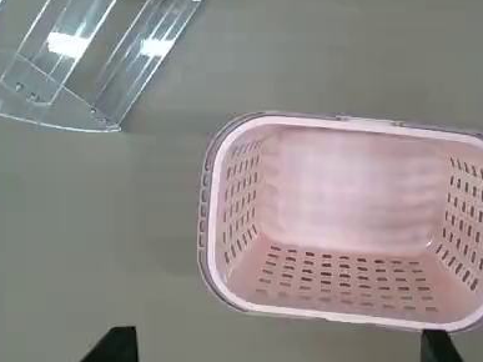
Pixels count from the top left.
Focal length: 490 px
I need to know whether the pink basket at [343, 280] is less than 90cm from the hand's fingertips. -> yes
